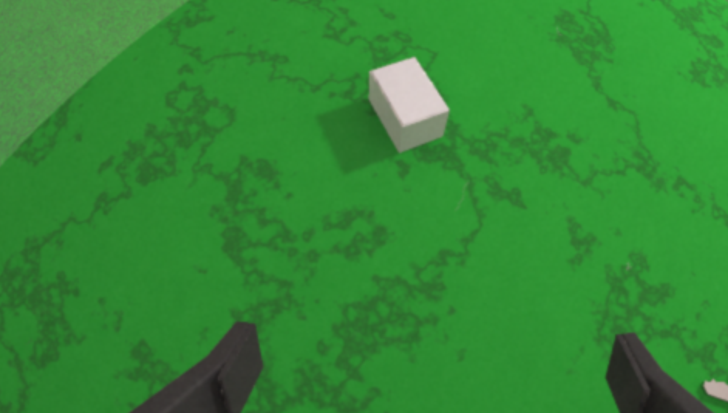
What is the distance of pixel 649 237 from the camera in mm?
204

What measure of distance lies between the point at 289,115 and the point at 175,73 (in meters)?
0.071

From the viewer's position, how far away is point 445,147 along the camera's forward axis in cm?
22.3

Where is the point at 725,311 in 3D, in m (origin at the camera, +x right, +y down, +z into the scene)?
(0.169, 0.050, 0.187)

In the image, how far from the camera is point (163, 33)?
25.6 cm

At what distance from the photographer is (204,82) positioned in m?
0.240

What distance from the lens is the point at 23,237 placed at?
204 millimetres

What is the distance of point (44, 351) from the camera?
18.1 centimetres

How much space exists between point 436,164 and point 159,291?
132 millimetres

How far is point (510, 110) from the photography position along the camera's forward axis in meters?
0.233

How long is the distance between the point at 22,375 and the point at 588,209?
267 mm

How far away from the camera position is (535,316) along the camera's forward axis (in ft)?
0.621

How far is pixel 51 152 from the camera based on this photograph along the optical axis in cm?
22.3

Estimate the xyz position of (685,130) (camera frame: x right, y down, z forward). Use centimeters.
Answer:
(17.5, -4.3, 23.1)

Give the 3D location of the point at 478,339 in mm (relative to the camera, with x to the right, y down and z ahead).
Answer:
(44, 52, 186)
